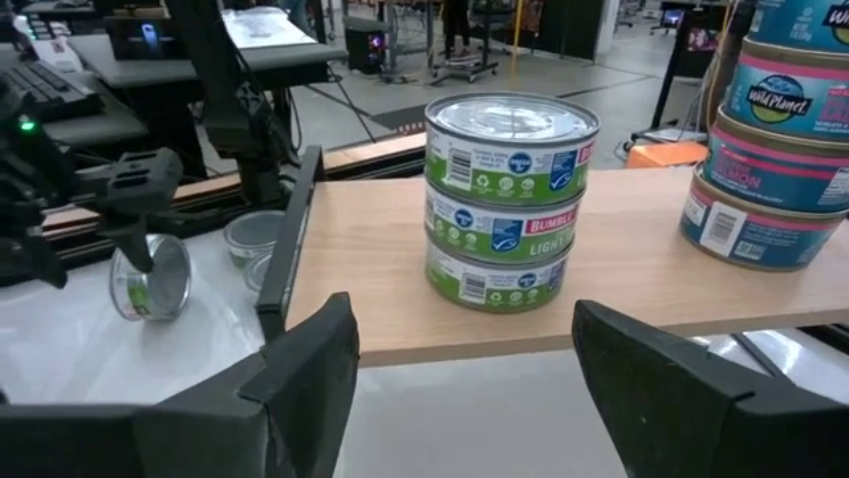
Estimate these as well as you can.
Along where the gripper points, the separation between its tips and the silver-grey lid at <499, 117> is 5 in.
The remaining forward travel before the fingers are even with the silver-lidded tin at <149, 294> is 10 in.
With respect to the gripper tips, the lateral displacement of the green-labelled tin at <511, 140> is 1 in to the right.
Relative to the jaws, the side-to-side position of the silver-lidded tin at <149, 294> is 11 in to the left.
Relative to the end effector, the silver-grey lid at <499, 117> falls on the right.
